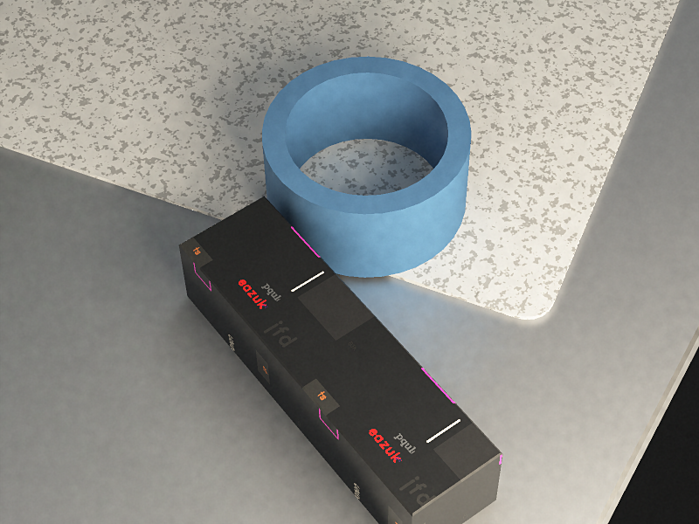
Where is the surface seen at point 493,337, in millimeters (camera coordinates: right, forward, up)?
(66, 693, -35)

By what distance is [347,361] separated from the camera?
2.088 feet

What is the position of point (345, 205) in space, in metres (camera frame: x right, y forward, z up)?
(-0.002, 0.675, 0.025)

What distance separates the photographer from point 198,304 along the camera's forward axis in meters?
0.70

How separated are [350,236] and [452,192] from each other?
5.1 cm

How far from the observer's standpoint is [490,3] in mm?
819

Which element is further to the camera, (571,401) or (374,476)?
(571,401)

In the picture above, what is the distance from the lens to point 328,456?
2.122ft

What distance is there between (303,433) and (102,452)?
0.09 m

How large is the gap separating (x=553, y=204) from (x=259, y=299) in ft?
0.54

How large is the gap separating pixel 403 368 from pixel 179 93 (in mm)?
228

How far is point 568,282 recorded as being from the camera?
0.71 metres

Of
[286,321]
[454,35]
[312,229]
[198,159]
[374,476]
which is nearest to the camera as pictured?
[374,476]

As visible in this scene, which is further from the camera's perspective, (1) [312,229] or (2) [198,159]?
(2) [198,159]

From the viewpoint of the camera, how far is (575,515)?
0.64 m

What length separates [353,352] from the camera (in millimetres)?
639

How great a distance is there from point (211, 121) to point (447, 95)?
0.426ft

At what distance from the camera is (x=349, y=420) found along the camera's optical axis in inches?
24.38

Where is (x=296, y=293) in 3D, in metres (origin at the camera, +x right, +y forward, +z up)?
(-0.023, 0.658, -0.014)

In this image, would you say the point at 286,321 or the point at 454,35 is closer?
the point at 286,321

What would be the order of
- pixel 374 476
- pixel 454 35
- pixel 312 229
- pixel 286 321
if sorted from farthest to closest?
pixel 454 35
pixel 312 229
pixel 286 321
pixel 374 476

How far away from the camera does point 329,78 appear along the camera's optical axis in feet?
2.37

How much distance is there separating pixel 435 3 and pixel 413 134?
10.7cm
